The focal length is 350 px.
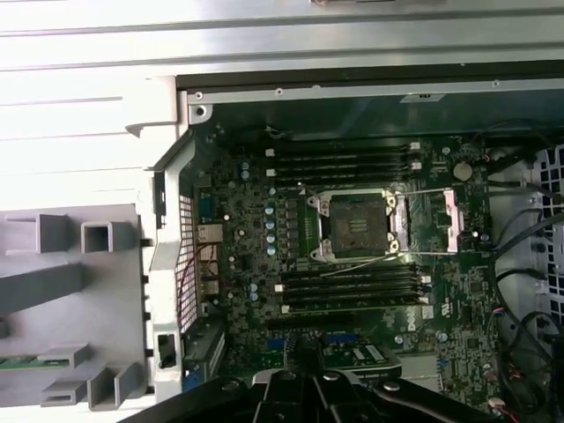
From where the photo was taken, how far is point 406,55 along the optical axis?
39.0 centimetres

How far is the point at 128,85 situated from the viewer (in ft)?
0.710

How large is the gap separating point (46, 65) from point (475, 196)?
1.607 ft

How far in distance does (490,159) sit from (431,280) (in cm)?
14.9

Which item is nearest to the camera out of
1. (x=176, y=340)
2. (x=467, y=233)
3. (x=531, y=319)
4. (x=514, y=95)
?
(x=176, y=340)

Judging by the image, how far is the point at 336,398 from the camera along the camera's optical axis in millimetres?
94

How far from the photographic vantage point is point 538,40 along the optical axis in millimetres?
392

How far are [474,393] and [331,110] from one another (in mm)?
330

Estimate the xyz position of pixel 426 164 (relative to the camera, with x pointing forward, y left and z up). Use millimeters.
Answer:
(369, -155, 55)

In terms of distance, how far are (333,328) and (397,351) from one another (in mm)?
71

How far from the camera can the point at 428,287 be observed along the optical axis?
35.0 centimetres

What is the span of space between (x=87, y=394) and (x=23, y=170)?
0.251m

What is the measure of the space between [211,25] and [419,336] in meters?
0.405

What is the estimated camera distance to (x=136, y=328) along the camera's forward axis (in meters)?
0.371

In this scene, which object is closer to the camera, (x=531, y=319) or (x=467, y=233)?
(x=467, y=233)

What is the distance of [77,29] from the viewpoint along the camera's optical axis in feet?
1.257

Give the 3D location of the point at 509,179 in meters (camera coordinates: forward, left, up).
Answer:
(0.387, -0.256, 0.041)

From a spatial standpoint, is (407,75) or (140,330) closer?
(407,75)

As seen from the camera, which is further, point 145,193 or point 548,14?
point 548,14

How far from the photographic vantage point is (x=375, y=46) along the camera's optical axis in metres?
0.390

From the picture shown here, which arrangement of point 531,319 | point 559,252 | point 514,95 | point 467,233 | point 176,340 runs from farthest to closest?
point 531,319 > point 467,233 > point 559,252 > point 514,95 > point 176,340

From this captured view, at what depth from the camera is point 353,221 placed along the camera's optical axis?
36.3cm

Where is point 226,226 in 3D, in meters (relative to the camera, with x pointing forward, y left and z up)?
(0.362, 0.056, -0.010)
